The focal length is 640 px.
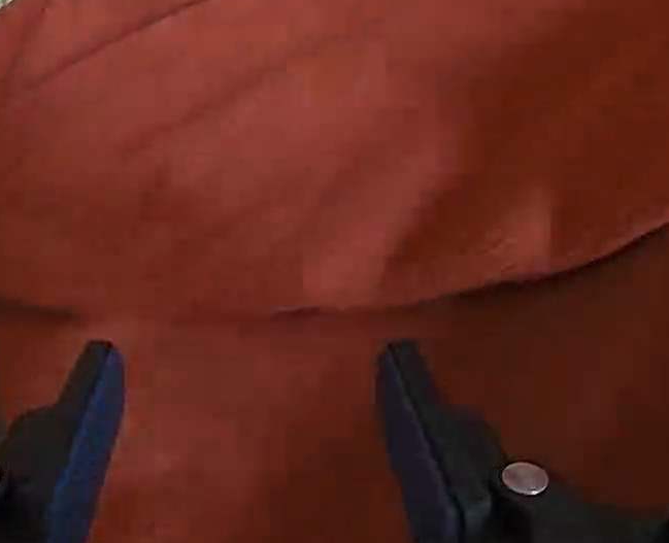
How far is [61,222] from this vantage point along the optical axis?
25.5 cm

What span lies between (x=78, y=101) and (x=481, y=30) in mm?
187

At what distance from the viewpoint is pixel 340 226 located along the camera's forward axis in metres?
0.21

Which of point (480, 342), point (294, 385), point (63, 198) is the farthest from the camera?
point (63, 198)

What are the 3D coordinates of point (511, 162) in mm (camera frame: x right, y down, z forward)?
(51, -30, 174)

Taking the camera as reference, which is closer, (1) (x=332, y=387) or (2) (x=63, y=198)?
(1) (x=332, y=387)

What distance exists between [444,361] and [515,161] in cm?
5.9

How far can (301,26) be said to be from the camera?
9.51 inches

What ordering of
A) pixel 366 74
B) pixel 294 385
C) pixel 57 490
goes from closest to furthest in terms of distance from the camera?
pixel 57 490 → pixel 294 385 → pixel 366 74

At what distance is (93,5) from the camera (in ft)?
1.01

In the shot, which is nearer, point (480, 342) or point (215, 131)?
point (480, 342)

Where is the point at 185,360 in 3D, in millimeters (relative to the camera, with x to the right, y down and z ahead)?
(-51, 31, 213)

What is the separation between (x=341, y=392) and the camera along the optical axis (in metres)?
0.18

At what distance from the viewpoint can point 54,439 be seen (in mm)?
89

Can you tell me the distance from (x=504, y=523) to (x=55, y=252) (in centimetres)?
22.7

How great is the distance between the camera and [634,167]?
14.8 centimetres

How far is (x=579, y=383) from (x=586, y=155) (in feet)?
0.20

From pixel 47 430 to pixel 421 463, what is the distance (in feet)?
0.19

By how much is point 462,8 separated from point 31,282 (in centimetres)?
20.9

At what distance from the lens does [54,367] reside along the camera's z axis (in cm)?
23.7

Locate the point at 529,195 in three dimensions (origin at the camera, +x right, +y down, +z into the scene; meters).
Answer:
(0.054, -0.020, 0.167)

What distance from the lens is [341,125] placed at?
0.22 metres

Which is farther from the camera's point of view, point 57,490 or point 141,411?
point 141,411
